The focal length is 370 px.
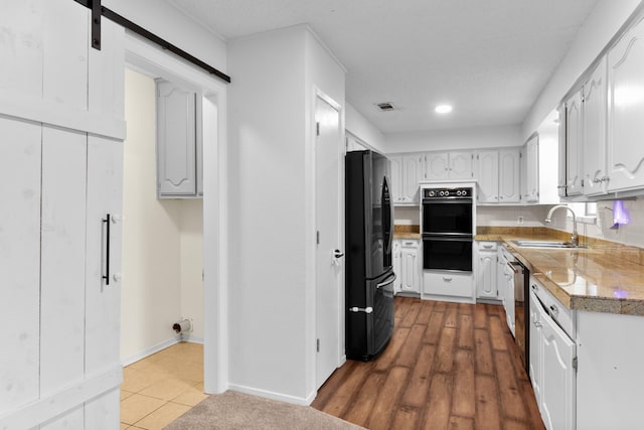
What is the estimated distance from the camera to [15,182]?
1.35m

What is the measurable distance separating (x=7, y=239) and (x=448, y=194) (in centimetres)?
494

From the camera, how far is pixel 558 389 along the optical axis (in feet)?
5.61

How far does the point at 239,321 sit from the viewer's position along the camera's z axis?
2588 mm

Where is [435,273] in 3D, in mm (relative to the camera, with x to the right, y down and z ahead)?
(1614, 832, 5328)

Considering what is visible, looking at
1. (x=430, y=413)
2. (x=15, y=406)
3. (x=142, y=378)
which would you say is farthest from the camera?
(x=142, y=378)

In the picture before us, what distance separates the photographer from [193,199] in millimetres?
3650

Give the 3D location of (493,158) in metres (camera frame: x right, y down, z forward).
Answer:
(2.48, -0.81, 5.39)

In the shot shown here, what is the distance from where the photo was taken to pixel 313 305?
255 cm

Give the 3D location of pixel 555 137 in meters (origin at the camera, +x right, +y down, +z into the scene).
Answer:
(2.40, -0.80, 3.84)

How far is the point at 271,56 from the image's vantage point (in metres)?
2.51

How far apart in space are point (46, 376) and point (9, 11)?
53.1 inches

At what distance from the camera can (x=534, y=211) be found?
5387 mm

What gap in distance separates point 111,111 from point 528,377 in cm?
321

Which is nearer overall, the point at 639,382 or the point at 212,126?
the point at 639,382

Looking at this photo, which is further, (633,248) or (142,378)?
(142,378)

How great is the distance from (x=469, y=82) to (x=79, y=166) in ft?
10.7

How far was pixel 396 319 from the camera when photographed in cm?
443

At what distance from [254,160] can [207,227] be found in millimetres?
564

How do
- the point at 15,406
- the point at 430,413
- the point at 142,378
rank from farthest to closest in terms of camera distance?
1. the point at 142,378
2. the point at 430,413
3. the point at 15,406

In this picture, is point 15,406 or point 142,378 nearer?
point 15,406

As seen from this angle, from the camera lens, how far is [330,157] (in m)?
2.87

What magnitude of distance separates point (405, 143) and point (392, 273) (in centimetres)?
273
